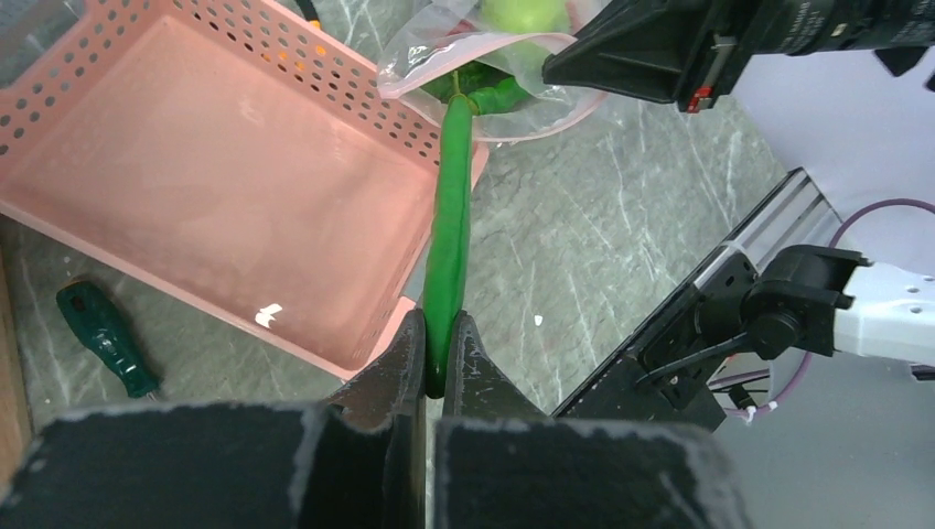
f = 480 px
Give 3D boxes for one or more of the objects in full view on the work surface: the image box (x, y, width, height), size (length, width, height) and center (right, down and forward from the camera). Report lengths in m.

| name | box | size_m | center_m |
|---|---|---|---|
| green screwdriver | [56, 280, 104, 120] | [0.089, 0.027, 0.027] | [-0.237, 0.053, 0.316] |

